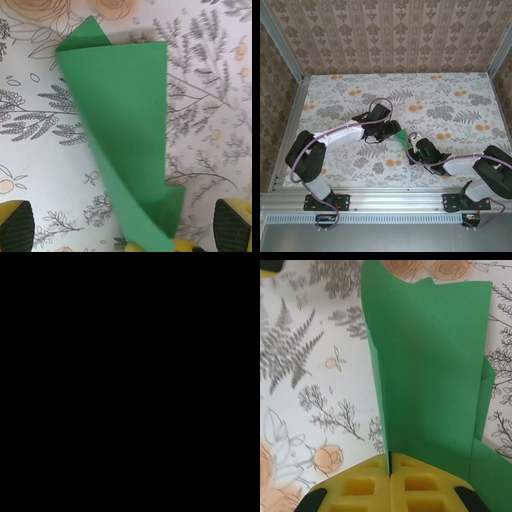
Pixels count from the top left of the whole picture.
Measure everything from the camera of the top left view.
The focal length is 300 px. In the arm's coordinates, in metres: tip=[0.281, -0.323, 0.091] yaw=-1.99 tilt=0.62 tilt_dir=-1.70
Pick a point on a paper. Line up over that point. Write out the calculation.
Paper: pixel (118, 126)
Going straight down, the gripper lands at: (41, 137)
Gap right in the picture ≈ 0.044 m
Gap up in the picture ≈ -0.002 m
Picture right, in the arm's axes = (cos(yaw), sin(yaw)) = (cos(-1.99), sin(-1.99)) = (-0.407, -0.913)
Picture up, in the arm's axes = (-sin(yaw), cos(yaw)) = (0.913, -0.407)
Move = gap right × picture right + gap up × picture up = 0.044 × (-0.407, -0.913) + (-0.002) × (0.913, -0.407) = (-0.020, -0.039) m
Target = tip + move = (0.281, -0.323) + (-0.020, -0.039) = (0.261, -0.362) m
Distance to move = √((-0.020)² + (-0.039)²) = 0.044 m
Lined up to begin with (within 0.02 m)? 0.044 ≥ 0.02, so no
